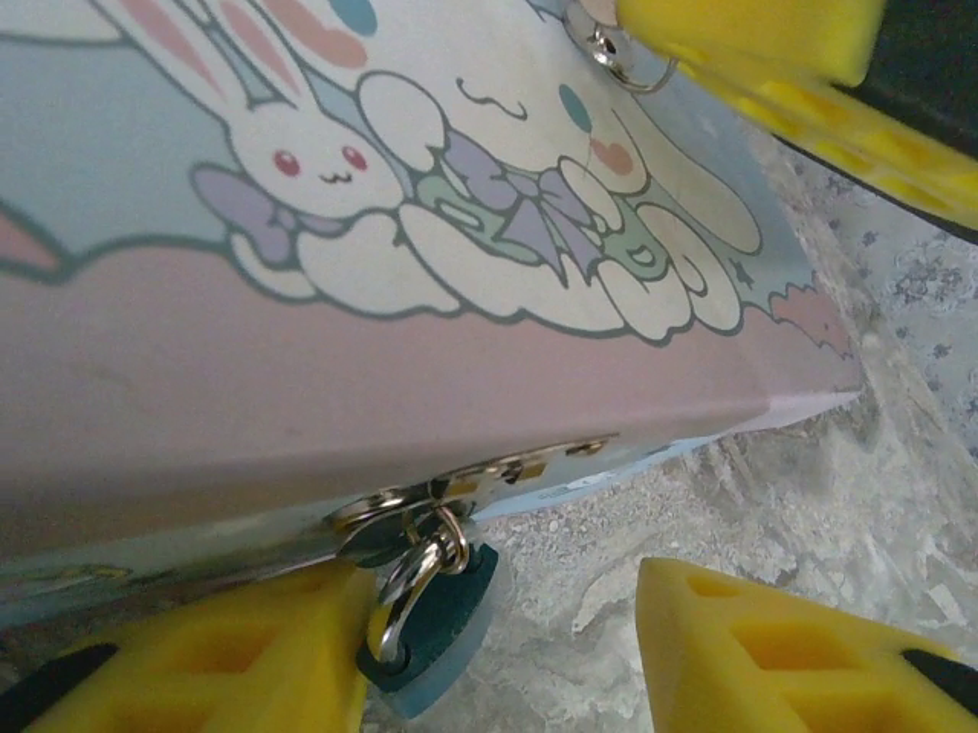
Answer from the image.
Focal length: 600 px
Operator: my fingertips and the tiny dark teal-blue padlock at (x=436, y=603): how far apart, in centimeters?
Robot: 1.6 centimeters
